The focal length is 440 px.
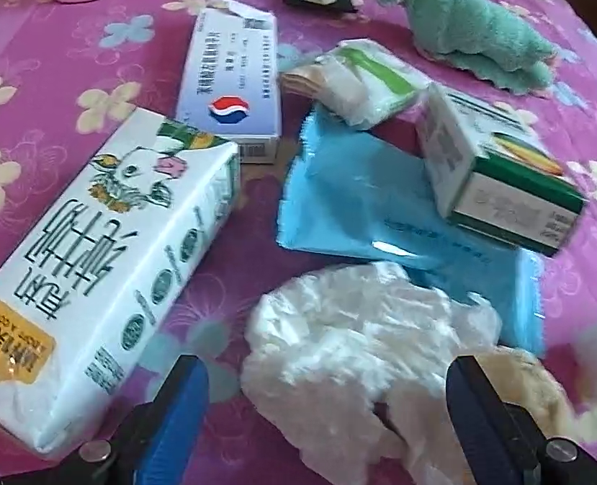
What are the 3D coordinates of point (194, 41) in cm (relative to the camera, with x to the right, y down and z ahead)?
(-5.5, -10.4, 21.0)

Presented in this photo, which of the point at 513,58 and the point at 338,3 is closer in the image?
the point at 513,58

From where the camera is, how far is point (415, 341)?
0.12m

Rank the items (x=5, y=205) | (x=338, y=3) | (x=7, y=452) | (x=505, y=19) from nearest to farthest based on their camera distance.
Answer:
(x=7, y=452) < (x=5, y=205) < (x=505, y=19) < (x=338, y=3)

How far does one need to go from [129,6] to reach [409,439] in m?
0.30

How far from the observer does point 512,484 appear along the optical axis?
6.6 cm

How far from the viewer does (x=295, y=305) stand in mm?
140

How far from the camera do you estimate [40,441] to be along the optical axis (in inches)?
3.49

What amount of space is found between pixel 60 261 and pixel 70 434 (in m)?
0.05

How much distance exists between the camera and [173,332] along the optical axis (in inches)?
5.80

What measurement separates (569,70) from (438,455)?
1.187 feet

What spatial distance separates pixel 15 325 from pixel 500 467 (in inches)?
4.81

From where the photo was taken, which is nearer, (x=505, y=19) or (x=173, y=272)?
(x=173, y=272)

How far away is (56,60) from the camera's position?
0.22m

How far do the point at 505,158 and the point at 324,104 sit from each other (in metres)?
0.09

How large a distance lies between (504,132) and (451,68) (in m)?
0.12

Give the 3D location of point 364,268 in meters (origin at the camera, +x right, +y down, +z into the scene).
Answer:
(0.022, 0.009, 0.145)

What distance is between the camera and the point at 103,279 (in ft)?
0.37

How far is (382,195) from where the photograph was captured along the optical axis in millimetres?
158

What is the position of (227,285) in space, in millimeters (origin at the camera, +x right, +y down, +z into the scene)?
(-26, 16, 161)

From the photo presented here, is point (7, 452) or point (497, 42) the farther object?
point (497, 42)

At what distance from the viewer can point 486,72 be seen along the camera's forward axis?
0.857ft

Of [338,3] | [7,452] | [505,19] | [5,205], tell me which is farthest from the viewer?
[338,3]
